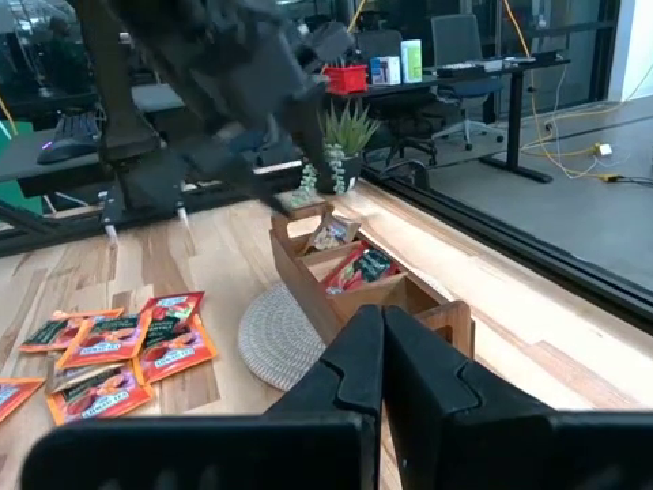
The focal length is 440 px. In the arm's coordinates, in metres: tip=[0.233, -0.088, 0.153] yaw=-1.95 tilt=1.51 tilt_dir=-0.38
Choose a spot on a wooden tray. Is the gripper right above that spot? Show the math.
Wooden tray: at (400, 290)
Spot straight below the gripper: below the image
Offset right in the image ≈ 0.020 m
Offset up in the image ≈ 0.219 m
Image right, in the arm's axes = (cos(yaw), sin(yaw)) = (cos(-1.95), sin(-1.95)) = (-0.370, -0.929)
Image up, in the arm's axes = (-sin(yaw), cos(yaw)) = (0.929, -0.370)
Move = offset right × image right + offset up × image up = 0.020 × (-0.370, -0.929) + 0.219 × (0.929, -0.370) = (0.196, -0.100) m
New position = tip + move = (0.233, -0.088) + (0.196, -0.100) = (0.429, -0.188) m
Distance to move = √(0.196² + (-0.100)²) = 0.220 m
Lined up (within 0.02 m)? 0.220 ≥ 0.02, so no
